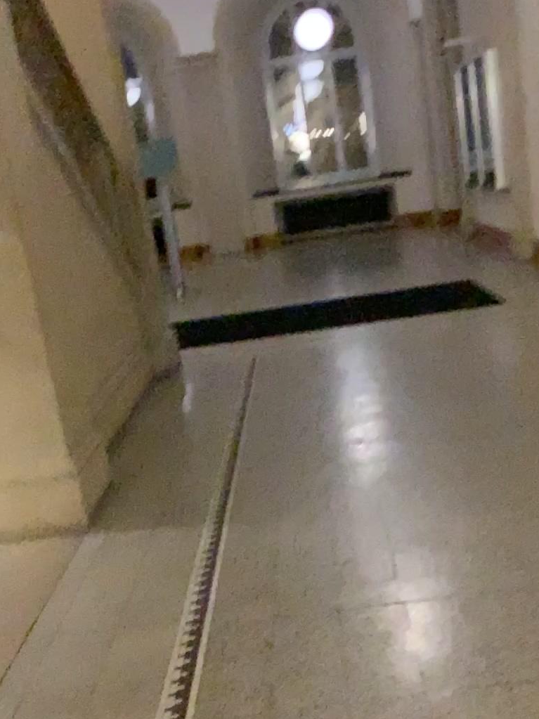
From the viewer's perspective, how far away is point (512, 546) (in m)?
3.63

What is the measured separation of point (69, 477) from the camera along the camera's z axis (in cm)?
461

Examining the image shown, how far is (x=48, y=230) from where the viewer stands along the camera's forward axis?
4989 mm

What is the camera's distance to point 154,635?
11.0 ft

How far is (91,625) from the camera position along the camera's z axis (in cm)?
351

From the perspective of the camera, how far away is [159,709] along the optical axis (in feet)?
9.42

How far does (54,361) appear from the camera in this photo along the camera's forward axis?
458 cm

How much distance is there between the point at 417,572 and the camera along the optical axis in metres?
3.53

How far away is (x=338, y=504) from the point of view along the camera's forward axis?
4.32 m

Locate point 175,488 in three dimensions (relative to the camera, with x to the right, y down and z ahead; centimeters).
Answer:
(-41, 56, 487)
